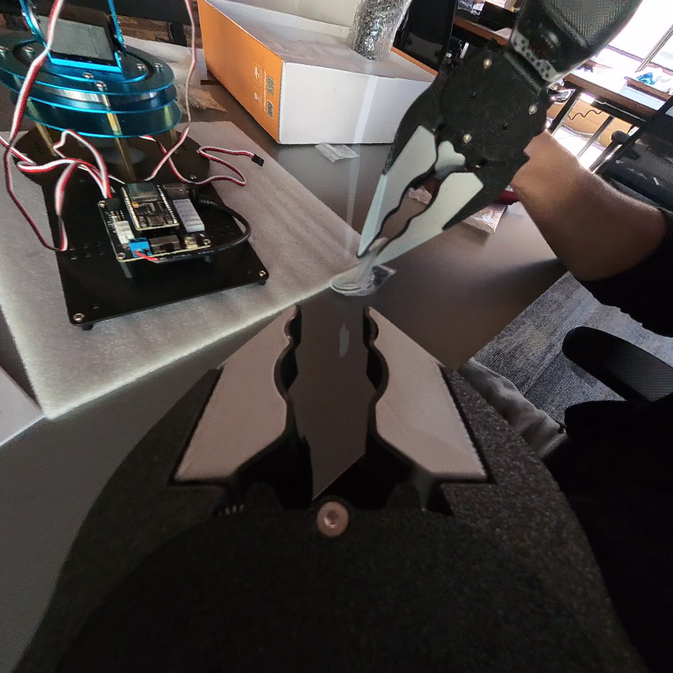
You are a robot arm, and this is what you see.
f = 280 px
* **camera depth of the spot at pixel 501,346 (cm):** 128.4
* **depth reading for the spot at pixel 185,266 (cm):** 21.8
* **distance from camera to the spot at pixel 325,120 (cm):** 39.8
